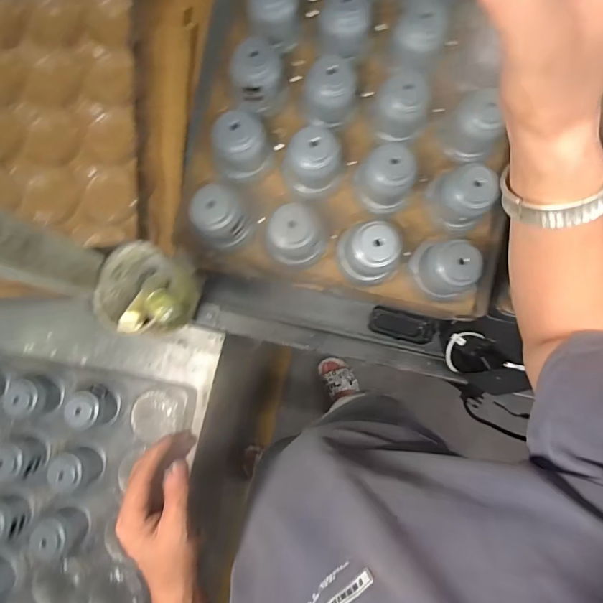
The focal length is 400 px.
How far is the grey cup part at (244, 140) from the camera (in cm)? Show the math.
Endpoints: (238, 109), (238, 180)
Real span ≈ 9.8 cm
Apparent span = 180 − 109 = 71 px
Distance from the camera = focal length × real span / apparent span = 400 × 9.8 / 71 = 55.2 cm
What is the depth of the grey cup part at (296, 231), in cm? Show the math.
Endpoints: (296, 202), (296, 266)
Real span ≈ 8.7 cm
Apparent span = 266 − 202 = 64 px
Distance from the camera = focal length × real span / apparent span = 400 × 8.7 / 64 = 54.4 cm
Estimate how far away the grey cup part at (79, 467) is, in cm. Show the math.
Endpoints: (46, 470), (104, 470)
Real span ≈ 10.3 cm
Apparent span = 104 − 46 = 58 px
Distance from the camera = focal length × real span / apparent span = 400 × 10.3 / 58 = 71.0 cm
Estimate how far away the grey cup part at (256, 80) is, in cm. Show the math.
Endpoints: (257, 36), (257, 113)
Real span ≈ 10.8 cm
Apparent span = 113 − 36 = 77 px
Distance from the camera = focal length × real span / apparent span = 400 × 10.8 / 77 = 56.1 cm
